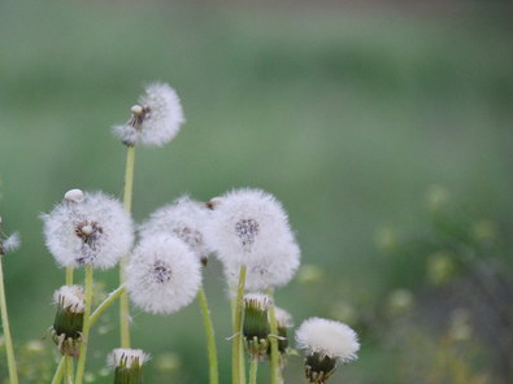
The distance separating the thin stalk seen at column 125, row 260 and the point at column 81, row 260 is roughly 35 mm.
Measured point to point, the point at column 195, row 210 and the dandelion seed seen at column 87, row 230 are 83 mm apart.
Looking through the camera, the thin stalk seen at column 125, row 260 is about 565 mm away.
Seen from the camera, the dandelion seed seen at column 87, row 230 lies at a depth of 527 mm.
In camera coordinates, the point at column 195, row 210 has a depth of 595 mm.
The distance between the lens and the point at column 195, row 234 is 590 mm.
The distance from the camera to the point at column 79, row 236 is 536 mm.
